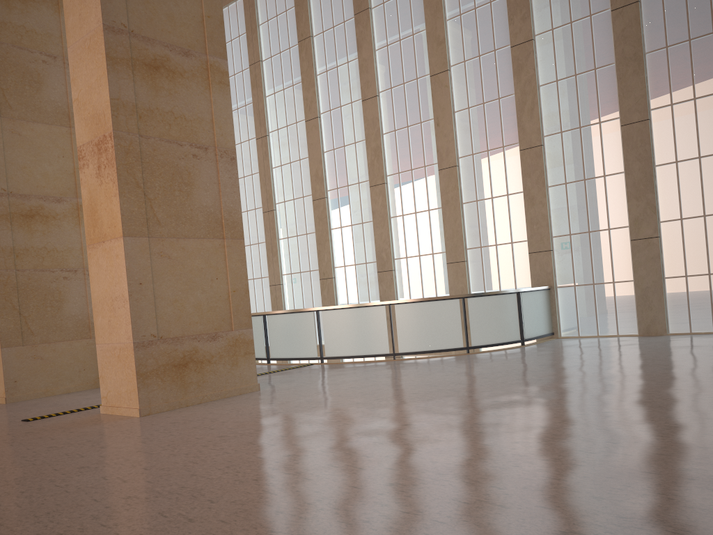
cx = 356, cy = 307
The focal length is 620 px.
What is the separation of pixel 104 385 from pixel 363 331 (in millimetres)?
7966

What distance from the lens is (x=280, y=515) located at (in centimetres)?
560

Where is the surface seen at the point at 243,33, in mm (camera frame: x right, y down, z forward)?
(-5448, -13227, 29669)

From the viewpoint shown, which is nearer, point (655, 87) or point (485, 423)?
point (485, 423)

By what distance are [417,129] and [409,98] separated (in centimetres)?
129

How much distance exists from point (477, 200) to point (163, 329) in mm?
13436

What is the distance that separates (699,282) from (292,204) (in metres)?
17.1

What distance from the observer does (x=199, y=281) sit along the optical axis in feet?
43.6

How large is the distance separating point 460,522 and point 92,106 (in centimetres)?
1115

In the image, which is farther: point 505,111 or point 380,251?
point 380,251

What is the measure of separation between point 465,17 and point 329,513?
20977 millimetres

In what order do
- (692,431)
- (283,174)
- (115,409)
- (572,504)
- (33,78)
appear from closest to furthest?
(572,504) < (692,431) < (115,409) < (33,78) < (283,174)

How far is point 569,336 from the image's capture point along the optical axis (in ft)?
66.9

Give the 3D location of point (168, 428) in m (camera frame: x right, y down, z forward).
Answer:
(-3.20, 2.05, 10.46)

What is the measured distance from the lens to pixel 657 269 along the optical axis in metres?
18.4

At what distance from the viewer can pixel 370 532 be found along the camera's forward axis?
499 centimetres

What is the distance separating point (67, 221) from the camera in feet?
58.5

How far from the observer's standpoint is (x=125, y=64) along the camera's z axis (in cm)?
1223

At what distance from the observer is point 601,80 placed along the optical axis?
63.0ft

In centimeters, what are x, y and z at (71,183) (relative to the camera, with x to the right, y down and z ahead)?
(-831, -362, 1797)

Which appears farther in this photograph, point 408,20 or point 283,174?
point 283,174

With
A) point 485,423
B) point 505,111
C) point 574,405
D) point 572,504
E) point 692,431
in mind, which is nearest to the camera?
point 572,504

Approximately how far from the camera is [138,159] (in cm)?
1232
